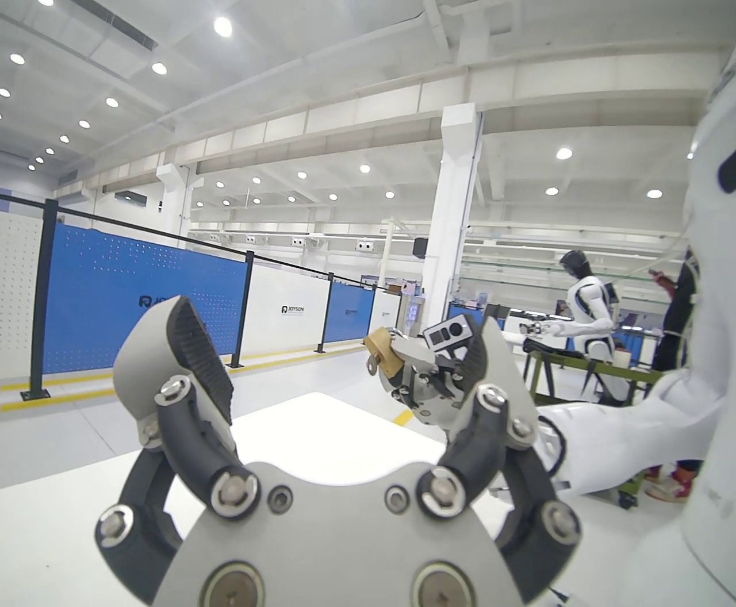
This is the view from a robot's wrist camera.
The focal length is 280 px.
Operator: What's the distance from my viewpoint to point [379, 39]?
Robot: 396.8 centimetres, roughly.
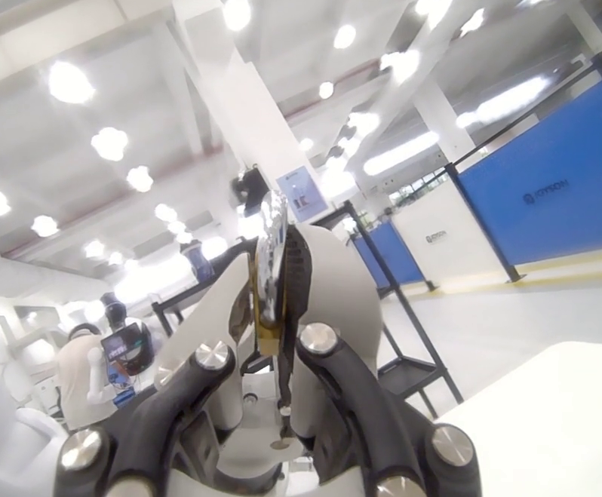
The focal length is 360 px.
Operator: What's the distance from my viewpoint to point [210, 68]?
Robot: 449.6 centimetres, roughly.
